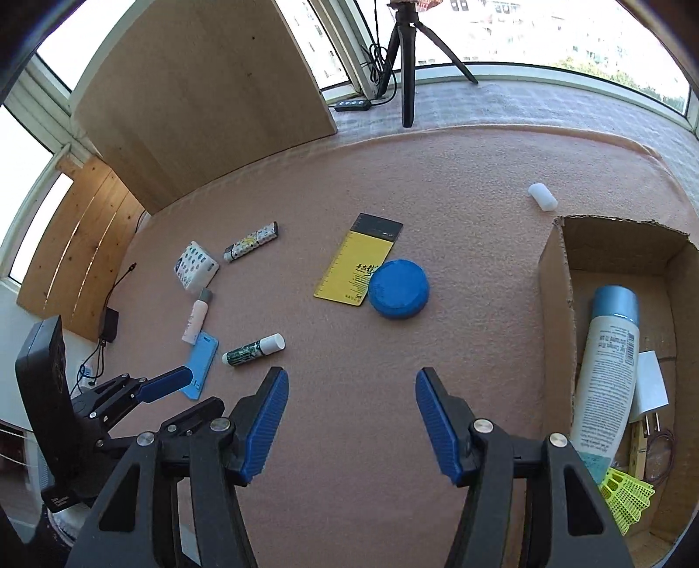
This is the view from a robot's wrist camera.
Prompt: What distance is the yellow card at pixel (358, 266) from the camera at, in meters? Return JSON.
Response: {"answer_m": 0.243}

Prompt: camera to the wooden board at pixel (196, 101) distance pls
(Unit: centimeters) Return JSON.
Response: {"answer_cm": 29.6}

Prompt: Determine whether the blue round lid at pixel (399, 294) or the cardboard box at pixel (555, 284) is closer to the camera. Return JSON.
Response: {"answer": "cardboard box"}

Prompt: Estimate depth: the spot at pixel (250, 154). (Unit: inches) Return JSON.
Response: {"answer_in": 15.5}

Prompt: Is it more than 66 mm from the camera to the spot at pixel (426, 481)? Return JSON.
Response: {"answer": true}

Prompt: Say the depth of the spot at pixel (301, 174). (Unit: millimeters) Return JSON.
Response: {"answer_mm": 335}

